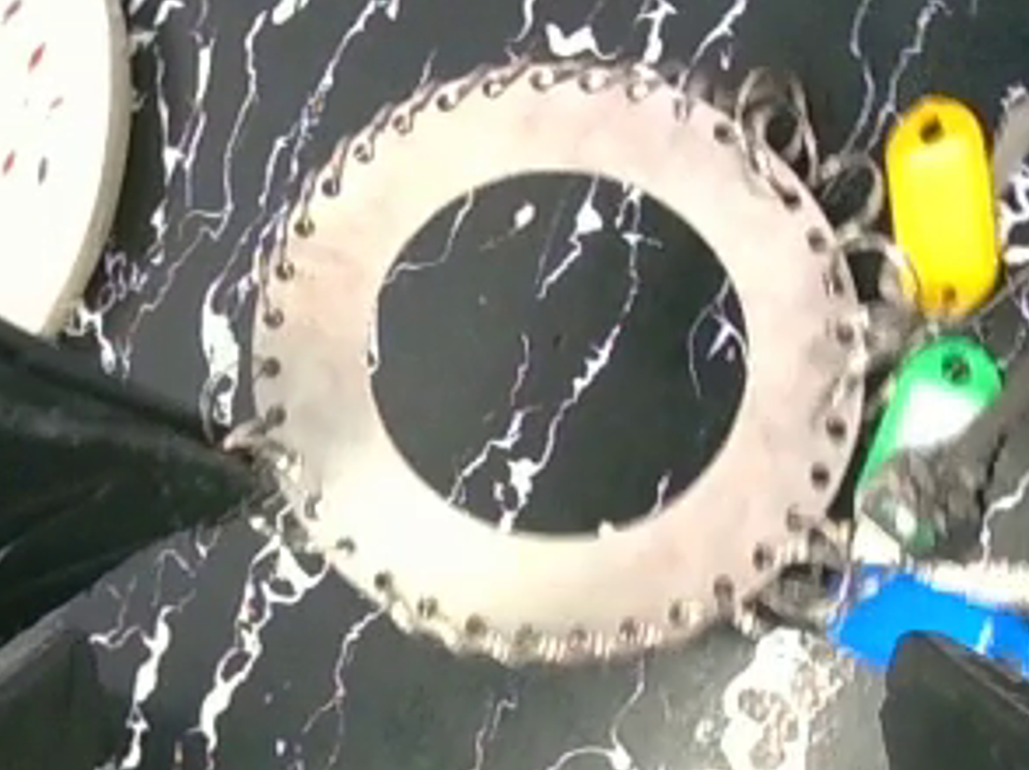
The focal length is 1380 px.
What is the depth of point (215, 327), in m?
0.45
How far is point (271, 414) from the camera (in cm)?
30.8
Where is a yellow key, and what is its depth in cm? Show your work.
Pixel: (936, 148)
Edges: (932, 99), (955, 318)
Size in pixels = sqrt((955 - 932)^2 + (318 - 99)^2) = 220 px
True size ≈ 4.8 cm
Distance = focal length * true size / size in pixels = 1380 * 4.8 / 220 = 30.1 cm
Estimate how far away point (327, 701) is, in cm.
41.0
